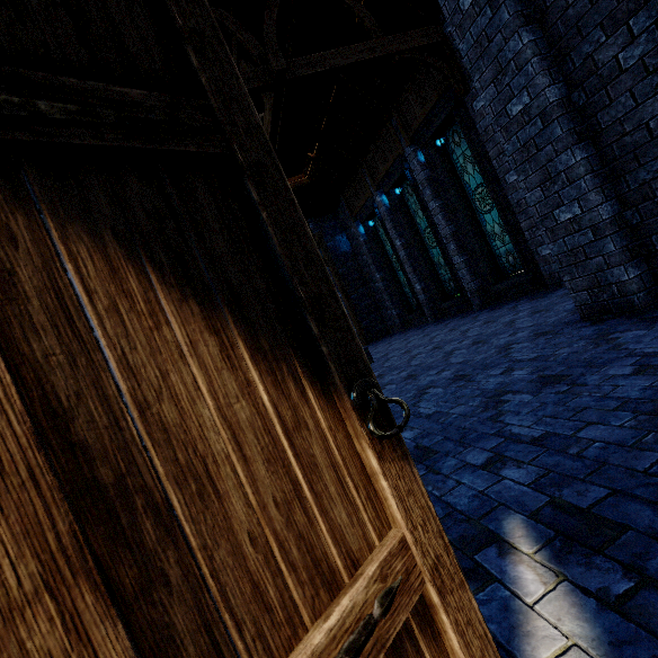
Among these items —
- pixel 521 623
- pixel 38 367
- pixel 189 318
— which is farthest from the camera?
pixel 521 623

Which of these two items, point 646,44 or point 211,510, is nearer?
point 211,510

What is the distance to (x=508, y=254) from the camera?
10.5 m

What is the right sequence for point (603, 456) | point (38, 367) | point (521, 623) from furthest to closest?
1. point (603, 456)
2. point (521, 623)
3. point (38, 367)

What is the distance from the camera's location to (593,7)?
3.84 m

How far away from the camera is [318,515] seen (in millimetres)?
777

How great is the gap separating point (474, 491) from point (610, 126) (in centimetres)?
435

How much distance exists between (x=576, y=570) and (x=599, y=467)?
0.75 meters

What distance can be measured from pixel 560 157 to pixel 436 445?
3.81 m

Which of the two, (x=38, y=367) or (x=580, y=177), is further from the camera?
(x=580, y=177)

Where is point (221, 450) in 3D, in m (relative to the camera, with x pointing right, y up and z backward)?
(-0.21, -0.23, -0.68)

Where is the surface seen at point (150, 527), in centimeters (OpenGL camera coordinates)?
(-29, -32, -57)

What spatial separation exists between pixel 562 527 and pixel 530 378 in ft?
7.70

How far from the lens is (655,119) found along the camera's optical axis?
3736 millimetres

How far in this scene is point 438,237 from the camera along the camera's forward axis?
12.7 metres

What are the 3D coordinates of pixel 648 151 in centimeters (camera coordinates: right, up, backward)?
(334, 185, -388)

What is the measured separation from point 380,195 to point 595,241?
1114 cm

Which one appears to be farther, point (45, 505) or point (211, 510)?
point (211, 510)

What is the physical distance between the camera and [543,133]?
4.49 m

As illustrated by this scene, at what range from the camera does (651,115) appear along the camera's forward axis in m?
3.75

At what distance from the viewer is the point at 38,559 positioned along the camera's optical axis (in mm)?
452

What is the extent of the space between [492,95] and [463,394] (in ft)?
13.0

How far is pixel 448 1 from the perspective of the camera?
4944mm
